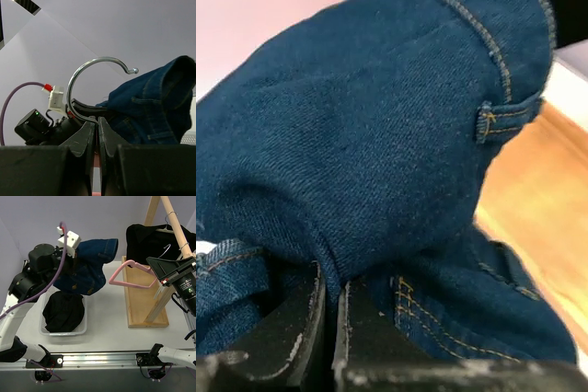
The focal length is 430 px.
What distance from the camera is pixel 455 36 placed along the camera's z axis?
15.4cm

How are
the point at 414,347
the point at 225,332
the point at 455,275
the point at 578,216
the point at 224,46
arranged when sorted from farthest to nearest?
the point at 578,216
the point at 224,46
the point at 455,275
the point at 225,332
the point at 414,347

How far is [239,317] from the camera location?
11.7cm

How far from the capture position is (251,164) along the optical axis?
12.1cm

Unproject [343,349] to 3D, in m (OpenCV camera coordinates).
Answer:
(-0.009, 0.028, 0.076)

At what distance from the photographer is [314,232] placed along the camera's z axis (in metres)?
0.117

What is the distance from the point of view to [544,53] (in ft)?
0.527

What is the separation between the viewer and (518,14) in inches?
6.23

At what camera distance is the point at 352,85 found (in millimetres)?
141

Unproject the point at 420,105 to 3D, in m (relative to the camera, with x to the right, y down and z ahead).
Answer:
(0.009, -0.028, 0.139)

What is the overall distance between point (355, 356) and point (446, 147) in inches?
3.31

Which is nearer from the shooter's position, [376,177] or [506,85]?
[376,177]

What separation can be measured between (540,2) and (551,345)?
0.140 metres

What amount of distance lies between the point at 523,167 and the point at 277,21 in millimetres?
444

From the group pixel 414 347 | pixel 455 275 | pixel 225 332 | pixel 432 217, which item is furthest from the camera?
pixel 455 275

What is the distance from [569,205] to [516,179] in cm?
8.8

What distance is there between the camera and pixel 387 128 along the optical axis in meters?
0.134

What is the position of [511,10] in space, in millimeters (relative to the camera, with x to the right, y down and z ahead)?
(42, -65, 158)

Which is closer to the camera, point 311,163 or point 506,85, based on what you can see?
point 311,163

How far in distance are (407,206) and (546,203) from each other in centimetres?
60.8

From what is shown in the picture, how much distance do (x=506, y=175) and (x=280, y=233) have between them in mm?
636

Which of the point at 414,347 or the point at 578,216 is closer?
the point at 414,347

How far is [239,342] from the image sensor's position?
0.079m
